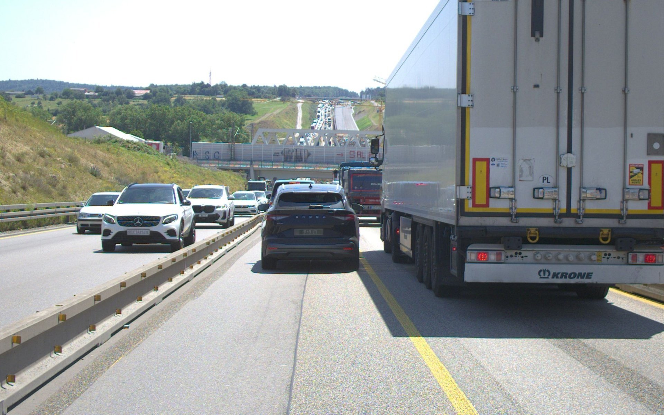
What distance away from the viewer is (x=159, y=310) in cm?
1463

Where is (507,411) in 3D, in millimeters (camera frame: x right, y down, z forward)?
(1230, 1432, 8200)

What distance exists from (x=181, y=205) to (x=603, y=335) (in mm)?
17882

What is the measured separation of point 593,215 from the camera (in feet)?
42.9

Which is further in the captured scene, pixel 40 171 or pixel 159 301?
pixel 40 171

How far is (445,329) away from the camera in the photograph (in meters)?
12.9

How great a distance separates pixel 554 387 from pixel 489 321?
4378 millimetres

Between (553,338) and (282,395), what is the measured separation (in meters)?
4.59

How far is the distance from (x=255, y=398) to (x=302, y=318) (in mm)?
5344

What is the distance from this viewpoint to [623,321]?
13.9m

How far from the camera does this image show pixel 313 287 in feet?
60.0

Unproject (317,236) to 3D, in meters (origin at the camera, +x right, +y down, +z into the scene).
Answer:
(-0.21, 0.57, 20.72)

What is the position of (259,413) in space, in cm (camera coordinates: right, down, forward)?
(-48, 141, 801)

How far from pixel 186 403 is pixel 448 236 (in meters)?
7.81

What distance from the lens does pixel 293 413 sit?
7.97 m

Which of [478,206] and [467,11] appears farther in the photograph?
[467,11]

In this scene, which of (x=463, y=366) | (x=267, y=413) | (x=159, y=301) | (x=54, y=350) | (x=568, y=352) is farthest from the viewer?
(x=159, y=301)

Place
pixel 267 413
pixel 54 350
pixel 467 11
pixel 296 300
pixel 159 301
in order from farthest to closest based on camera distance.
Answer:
pixel 296 300, pixel 159 301, pixel 467 11, pixel 54 350, pixel 267 413

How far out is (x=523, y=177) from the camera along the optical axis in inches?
515

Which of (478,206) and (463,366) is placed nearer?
(463,366)

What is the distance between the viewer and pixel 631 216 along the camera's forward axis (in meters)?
13.1

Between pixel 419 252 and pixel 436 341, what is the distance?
888cm

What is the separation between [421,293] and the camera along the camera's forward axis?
17.3 meters
